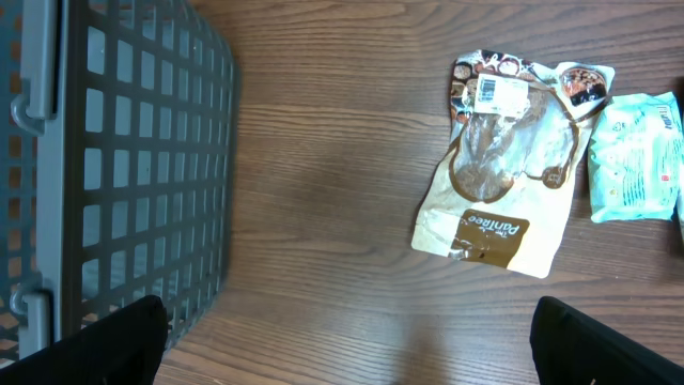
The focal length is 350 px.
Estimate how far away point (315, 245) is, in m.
0.440
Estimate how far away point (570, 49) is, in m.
0.365
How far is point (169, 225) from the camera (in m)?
0.311
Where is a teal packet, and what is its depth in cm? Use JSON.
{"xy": [639, 155], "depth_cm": 33.5}
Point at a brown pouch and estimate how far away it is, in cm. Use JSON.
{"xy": [508, 160], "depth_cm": 36.4}
